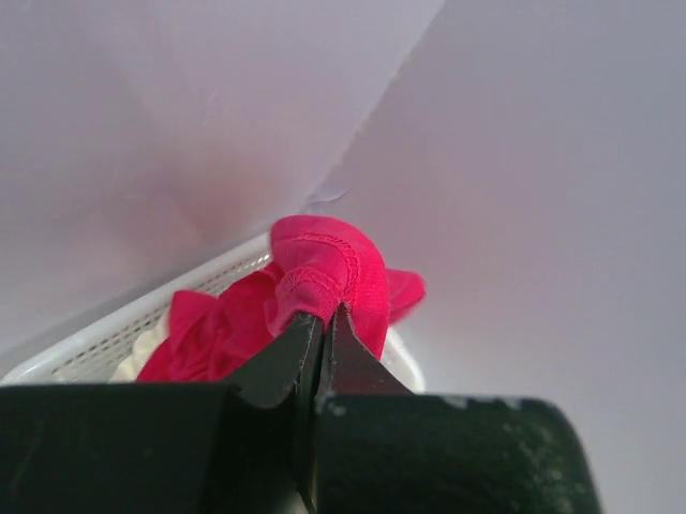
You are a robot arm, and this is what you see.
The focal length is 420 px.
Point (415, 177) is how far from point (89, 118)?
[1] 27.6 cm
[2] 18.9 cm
1
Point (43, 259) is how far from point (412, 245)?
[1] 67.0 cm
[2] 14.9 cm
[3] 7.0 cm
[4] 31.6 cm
4
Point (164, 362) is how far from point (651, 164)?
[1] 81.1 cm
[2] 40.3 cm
2
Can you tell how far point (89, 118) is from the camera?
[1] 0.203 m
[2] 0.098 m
1
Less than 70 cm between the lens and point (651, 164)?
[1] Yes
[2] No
1
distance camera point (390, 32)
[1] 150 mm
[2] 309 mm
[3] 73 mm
2
